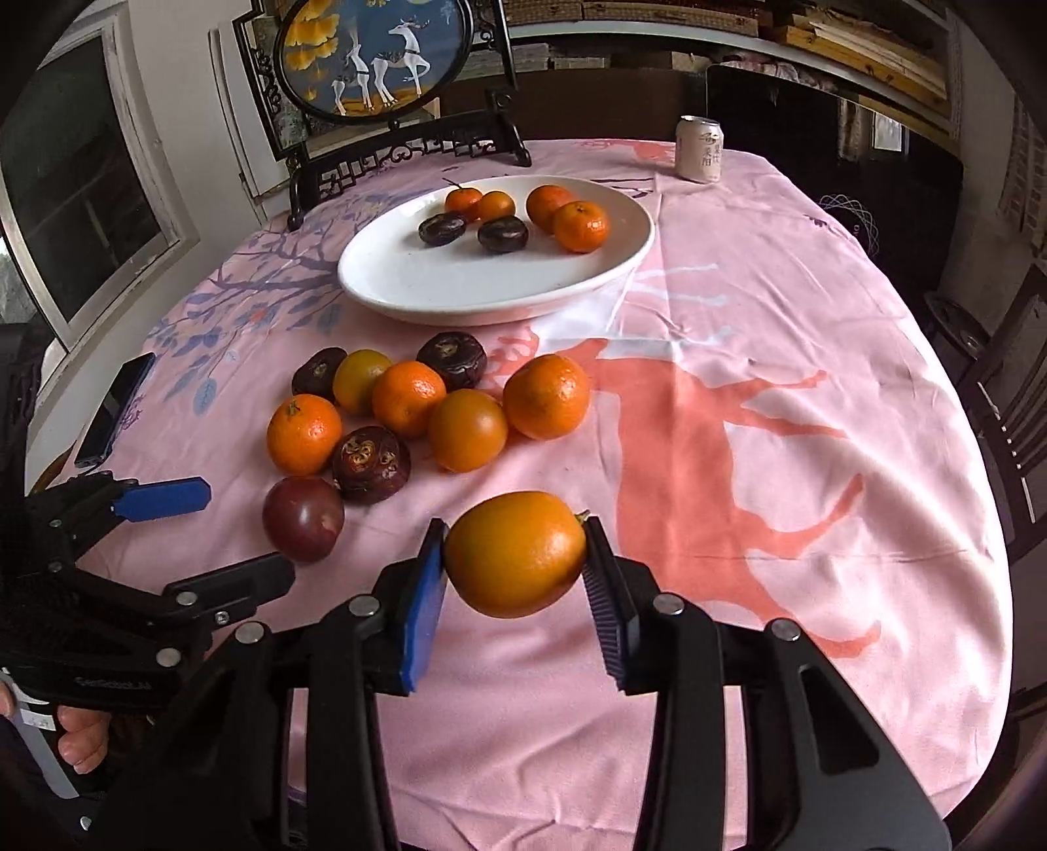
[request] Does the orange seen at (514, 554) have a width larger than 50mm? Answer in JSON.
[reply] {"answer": false}
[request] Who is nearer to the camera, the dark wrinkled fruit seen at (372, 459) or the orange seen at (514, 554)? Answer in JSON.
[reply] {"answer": "orange"}
